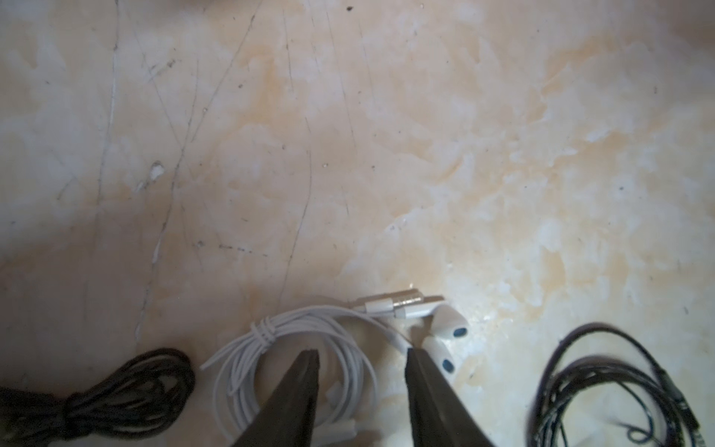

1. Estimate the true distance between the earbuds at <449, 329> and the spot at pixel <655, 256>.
The distance is about 12.3 centimetres.
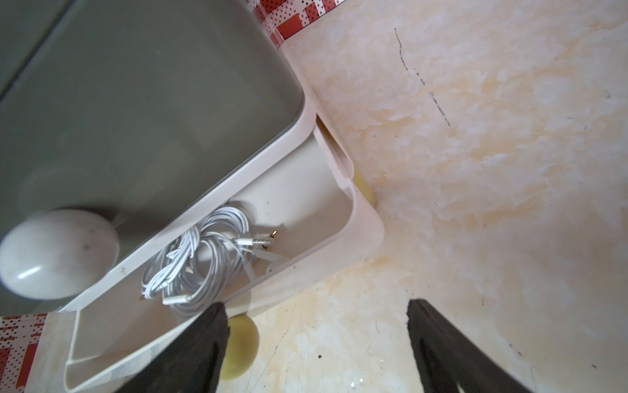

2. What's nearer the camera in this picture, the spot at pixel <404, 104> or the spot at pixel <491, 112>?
The spot at pixel <491, 112>, I think.
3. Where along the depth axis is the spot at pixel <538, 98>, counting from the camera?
18.4 centimetres, roughly.
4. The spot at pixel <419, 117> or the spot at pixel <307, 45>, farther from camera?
the spot at pixel <307, 45>
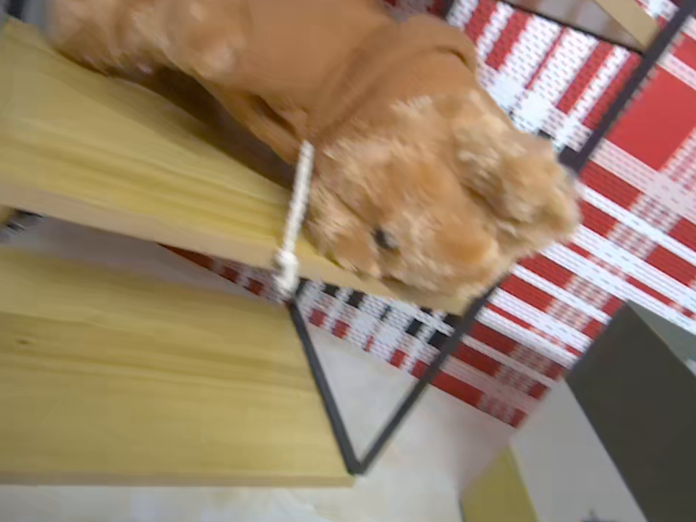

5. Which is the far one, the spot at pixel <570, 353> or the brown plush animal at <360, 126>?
That's the spot at pixel <570, 353>.
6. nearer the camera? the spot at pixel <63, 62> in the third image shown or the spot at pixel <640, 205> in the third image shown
The spot at pixel <63, 62> in the third image shown is nearer.
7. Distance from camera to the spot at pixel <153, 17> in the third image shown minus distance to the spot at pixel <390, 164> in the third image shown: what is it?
It's 4.9 centimetres deeper.
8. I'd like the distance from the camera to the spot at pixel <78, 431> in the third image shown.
The spot at pixel <78, 431> in the third image shown sits about 30.2 centimetres away.
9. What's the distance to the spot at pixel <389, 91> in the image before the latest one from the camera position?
24.8 centimetres.
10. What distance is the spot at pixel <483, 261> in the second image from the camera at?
It's 16.8 centimetres away.
